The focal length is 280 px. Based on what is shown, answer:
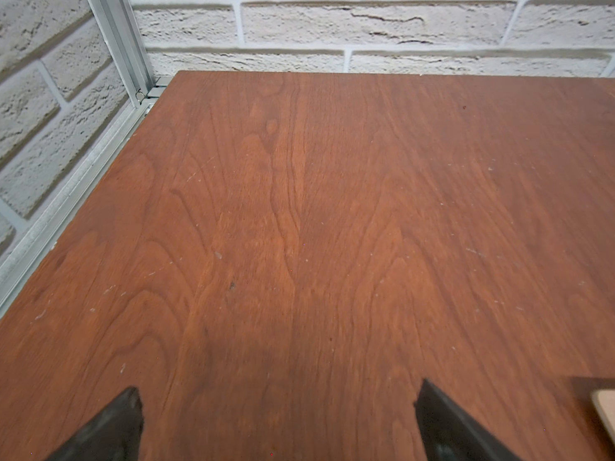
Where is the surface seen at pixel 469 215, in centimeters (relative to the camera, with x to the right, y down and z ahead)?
(12.7, -1.0, 23.6)

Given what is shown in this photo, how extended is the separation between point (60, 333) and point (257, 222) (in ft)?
0.498

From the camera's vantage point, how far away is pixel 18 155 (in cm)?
22.2

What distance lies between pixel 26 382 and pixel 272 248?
0.169 meters

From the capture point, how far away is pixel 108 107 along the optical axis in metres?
0.325

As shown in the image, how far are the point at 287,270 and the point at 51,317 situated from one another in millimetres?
165

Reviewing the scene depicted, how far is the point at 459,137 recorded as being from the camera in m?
0.297

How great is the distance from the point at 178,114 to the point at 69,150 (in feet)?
0.397

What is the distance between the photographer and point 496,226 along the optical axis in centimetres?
23.0

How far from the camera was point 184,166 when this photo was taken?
0.271m

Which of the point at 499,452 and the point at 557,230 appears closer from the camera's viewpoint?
the point at 499,452

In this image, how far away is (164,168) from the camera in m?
0.270

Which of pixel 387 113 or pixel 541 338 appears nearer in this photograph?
pixel 541 338

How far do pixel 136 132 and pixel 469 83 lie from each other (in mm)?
402

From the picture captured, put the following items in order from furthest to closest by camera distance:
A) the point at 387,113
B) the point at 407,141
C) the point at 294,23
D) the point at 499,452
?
the point at 294,23
the point at 387,113
the point at 407,141
the point at 499,452

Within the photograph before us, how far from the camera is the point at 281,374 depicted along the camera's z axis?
0.158 m

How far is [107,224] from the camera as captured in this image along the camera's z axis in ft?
0.741

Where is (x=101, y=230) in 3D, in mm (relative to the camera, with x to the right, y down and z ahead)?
(-176, 0, 222)

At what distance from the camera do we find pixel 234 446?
136 millimetres

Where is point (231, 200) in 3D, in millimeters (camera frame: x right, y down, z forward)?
(-68, -24, 242)

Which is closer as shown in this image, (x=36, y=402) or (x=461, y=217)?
(x=36, y=402)

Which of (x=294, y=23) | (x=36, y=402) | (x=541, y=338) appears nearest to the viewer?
(x=36, y=402)

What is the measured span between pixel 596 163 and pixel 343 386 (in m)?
0.293
